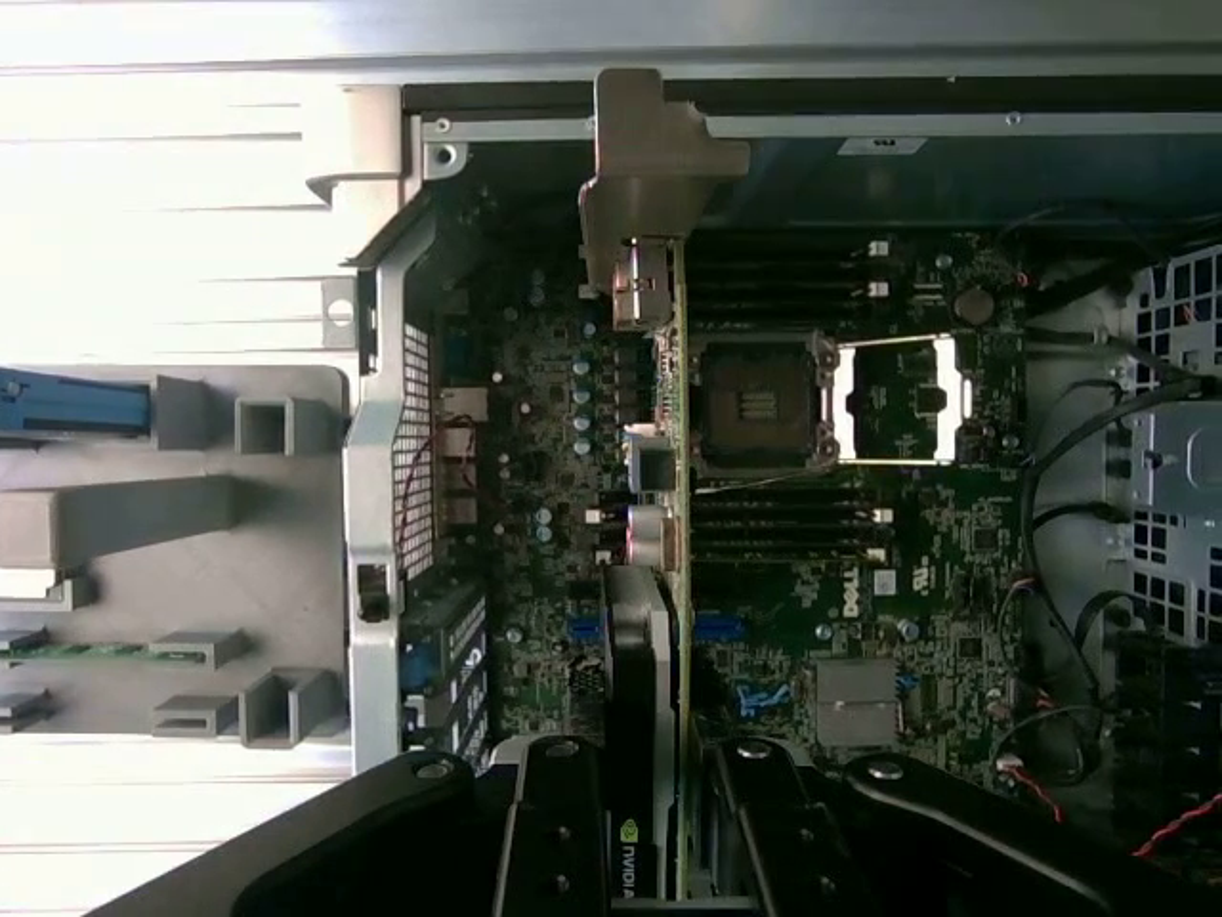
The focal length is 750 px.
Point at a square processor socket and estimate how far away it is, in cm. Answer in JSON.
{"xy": [766, 386], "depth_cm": 39.3}
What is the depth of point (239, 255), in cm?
41.7
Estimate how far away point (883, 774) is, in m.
0.099
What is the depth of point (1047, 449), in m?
0.398
